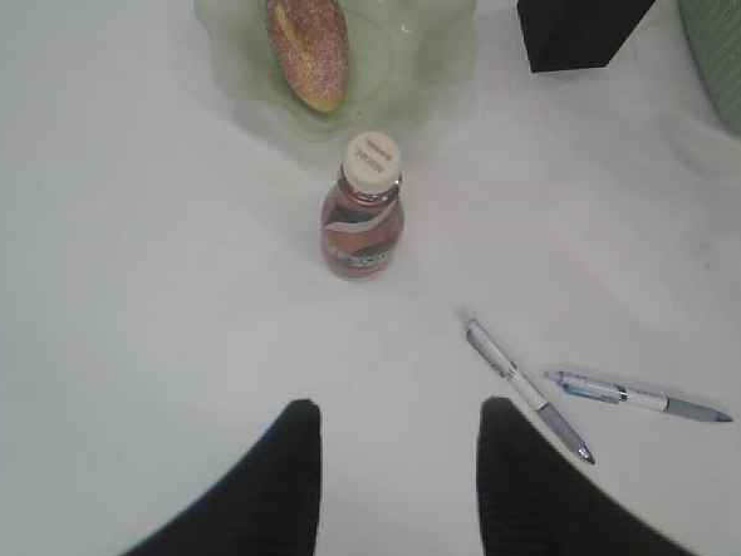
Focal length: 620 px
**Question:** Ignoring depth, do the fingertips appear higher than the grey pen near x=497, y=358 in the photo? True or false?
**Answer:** False.

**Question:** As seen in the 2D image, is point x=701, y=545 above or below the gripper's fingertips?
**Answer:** In the 2D image, point x=701, y=545 is below the gripper's fingertips.

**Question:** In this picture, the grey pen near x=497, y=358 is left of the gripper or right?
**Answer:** To center on the grey pen near x=497, y=358, the arm must translate right.

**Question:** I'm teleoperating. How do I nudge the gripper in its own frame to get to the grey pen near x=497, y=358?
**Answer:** In the gripper's own frame, the offset from the fingertips to the grey pen near x=497, y=358 is 7.9cm to the right, 15.2cm down and 31.9cm forward.

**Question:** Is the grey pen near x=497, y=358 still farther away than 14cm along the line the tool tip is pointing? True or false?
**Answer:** True.

